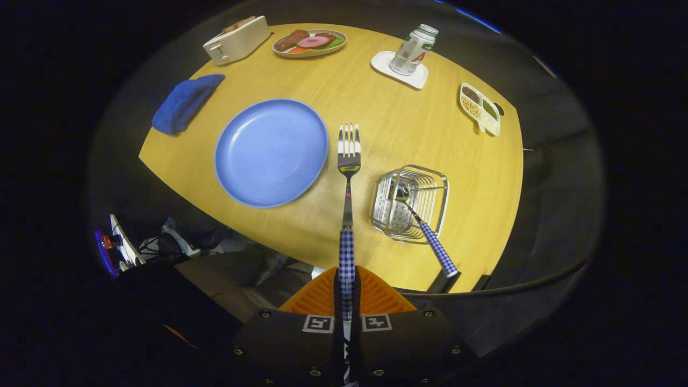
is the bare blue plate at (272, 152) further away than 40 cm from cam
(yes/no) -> no
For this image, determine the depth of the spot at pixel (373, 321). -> 6.2 cm
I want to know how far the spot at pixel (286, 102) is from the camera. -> 26.4 cm
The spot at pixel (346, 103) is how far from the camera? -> 28.9 cm
